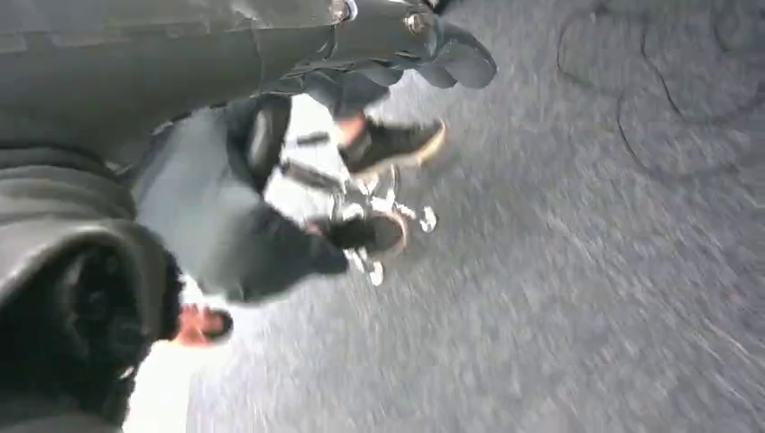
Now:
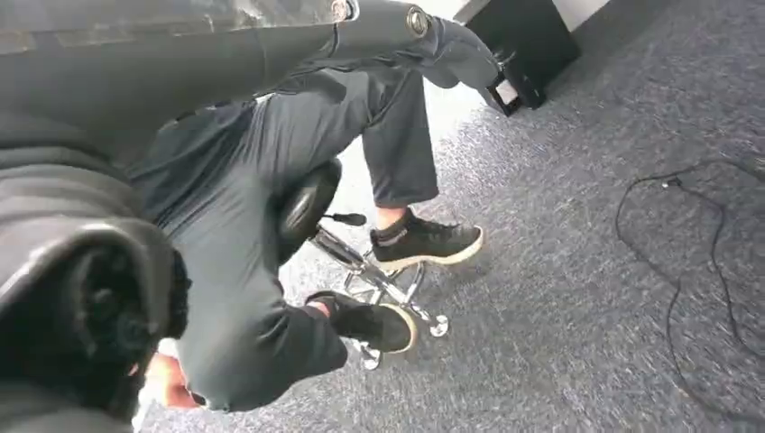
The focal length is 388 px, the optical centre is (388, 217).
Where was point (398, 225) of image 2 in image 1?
[360, 134]
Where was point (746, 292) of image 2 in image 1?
[679, 77]
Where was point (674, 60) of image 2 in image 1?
out of view
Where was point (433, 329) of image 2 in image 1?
[423, 224]
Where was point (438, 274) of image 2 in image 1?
[415, 178]
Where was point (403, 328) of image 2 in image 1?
[395, 227]
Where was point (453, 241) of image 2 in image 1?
[417, 136]
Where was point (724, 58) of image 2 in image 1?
out of view
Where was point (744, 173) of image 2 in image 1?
out of view
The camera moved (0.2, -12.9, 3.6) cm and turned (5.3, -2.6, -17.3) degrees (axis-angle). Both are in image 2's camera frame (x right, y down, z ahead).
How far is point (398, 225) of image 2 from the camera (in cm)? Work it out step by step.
In image 1: (360, 134)
Lens distortion: small
With the camera's turn undone = (360, 134) rotated by (-5.3, 2.6, 17.3) degrees = (398, 169)
Shift in y = 169 - 225 = -56 px
Pixels from centre = 169 - 217 = -48 px
Depth = (focal length * move down - pixels from centre * move ahead) / shift = (388 * (-12.9) - (-48) * 3.6) / (-56) = (-5005.2 - (-172.8)) / (-56) = -4832.4 / (-56) = 86.3 cm
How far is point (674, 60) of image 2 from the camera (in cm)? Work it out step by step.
In image 1: out of view, so can't triangulate
Estimated depth ~ 96.4 cm
